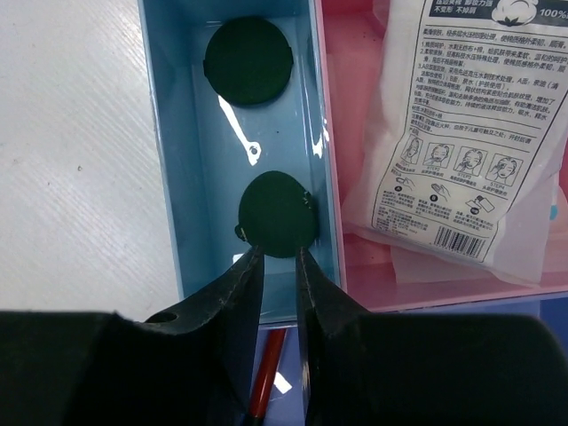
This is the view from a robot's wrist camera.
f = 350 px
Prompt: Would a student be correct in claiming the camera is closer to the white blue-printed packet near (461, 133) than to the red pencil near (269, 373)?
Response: yes

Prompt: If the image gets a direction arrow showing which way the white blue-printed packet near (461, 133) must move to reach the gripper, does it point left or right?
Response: left

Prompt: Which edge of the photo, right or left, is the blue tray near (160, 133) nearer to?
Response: left

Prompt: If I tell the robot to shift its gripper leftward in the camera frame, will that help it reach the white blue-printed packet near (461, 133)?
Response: no

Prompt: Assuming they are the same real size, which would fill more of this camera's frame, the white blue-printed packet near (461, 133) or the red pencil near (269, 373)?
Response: the white blue-printed packet

